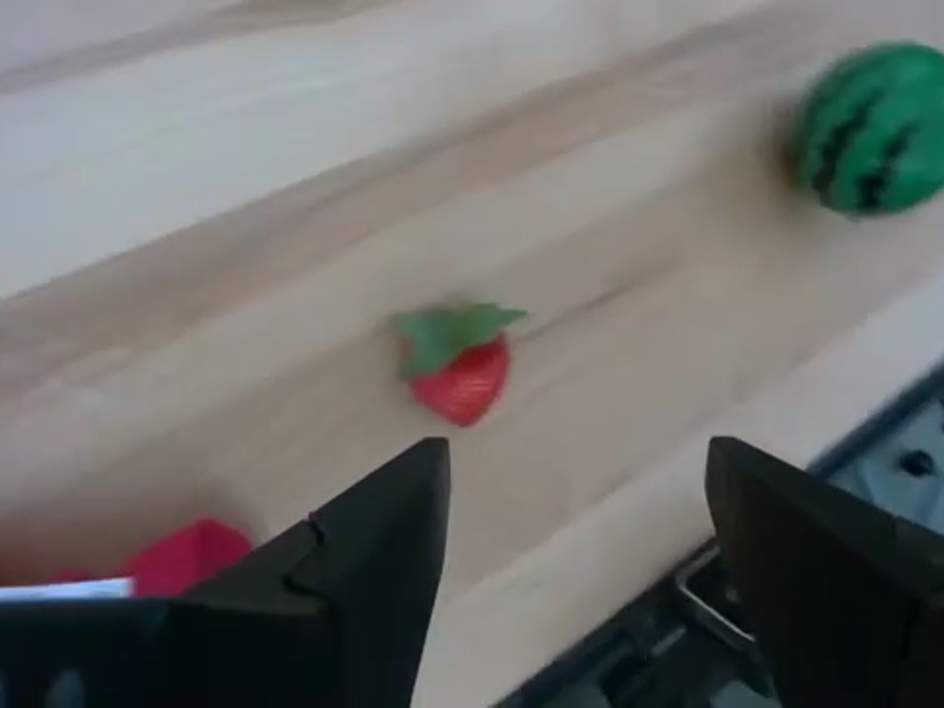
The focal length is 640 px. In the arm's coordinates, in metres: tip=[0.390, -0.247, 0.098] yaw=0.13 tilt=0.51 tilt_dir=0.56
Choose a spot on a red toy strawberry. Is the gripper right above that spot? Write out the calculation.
Red toy strawberry: pixel (453, 335)
Where the gripper would land: (436, 392)
Gap right in the image ≈ 0.006 m
Gap up in the image ≈ 0.015 m
Image right, in the arm's axes = (cos(yaw), sin(yaw)) = (cos(0.13), sin(0.13)) = (0.992, 0.130)
Image up, in the arm's axes = (-sin(yaw), cos(yaw)) = (-0.130, 0.992)
Move = gap right · image right + gap up · image up = 0.006 · (0.992, 0.130) + 0.015 · (-0.130, 0.992) = (0.004, 0.016) m
New position = tip + move = (0.390, -0.247) + (0.004, 0.016) = (0.394, -0.231) m
Length of the move = √(0.004² + 0.016²) = 0.016 m
Lined up (within 0.02 m)? 0.016 < 0.02, so yes
